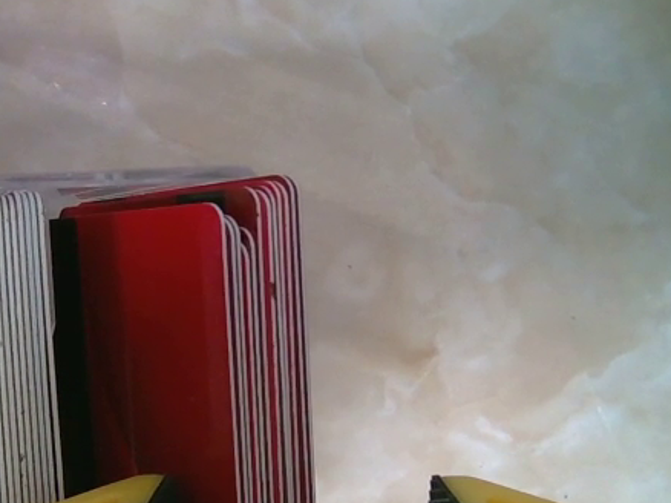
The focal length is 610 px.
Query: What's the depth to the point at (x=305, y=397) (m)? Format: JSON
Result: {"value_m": 0.083}
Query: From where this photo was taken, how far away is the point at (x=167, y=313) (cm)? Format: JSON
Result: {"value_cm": 8.6}
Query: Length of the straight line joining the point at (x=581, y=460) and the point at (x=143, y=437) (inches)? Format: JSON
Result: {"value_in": 5.6}
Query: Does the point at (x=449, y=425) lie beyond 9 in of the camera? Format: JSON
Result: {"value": false}
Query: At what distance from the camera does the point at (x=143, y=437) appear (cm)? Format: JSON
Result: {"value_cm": 9.3}
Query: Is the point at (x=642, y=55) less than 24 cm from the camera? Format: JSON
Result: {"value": true}
